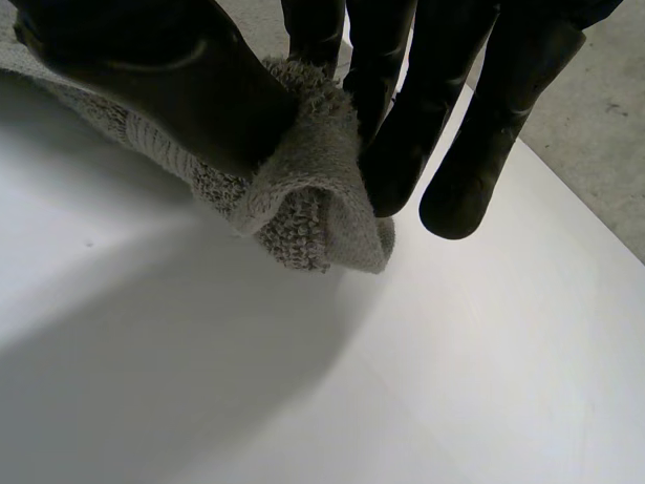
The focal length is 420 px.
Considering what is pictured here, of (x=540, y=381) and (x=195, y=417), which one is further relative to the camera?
(x=540, y=381)

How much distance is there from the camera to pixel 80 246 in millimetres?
155

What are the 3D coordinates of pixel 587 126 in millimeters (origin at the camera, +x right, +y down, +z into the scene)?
(369, -160, 569)

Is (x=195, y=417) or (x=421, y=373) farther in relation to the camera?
(x=421, y=373)

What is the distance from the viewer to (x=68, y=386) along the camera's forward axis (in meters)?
0.131

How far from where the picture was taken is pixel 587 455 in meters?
0.257

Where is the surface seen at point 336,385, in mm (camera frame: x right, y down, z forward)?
(6, 64, 183)

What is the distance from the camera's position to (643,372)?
14.79 inches

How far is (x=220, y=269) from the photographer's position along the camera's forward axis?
183 mm

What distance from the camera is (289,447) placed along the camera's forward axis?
15.7 cm

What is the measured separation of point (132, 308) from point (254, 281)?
0.176 ft

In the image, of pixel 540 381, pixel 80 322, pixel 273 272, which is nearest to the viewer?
pixel 80 322

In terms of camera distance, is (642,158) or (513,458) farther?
(642,158)

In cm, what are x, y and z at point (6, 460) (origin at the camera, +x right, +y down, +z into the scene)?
(-8.9, 6.1, 11.5)

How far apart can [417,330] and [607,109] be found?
51.2cm

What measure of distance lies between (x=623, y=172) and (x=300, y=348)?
0.592 metres

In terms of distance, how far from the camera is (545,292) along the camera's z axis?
1.151 ft

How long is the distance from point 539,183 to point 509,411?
1.260 feet

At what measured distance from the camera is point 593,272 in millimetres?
451

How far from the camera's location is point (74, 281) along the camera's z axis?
0.485ft

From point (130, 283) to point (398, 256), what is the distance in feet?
0.518

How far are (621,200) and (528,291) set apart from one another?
1.223 feet

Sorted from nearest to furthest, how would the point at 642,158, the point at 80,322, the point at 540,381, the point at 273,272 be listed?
the point at 80,322 < the point at 273,272 < the point at 540,381 < the point at 642,158
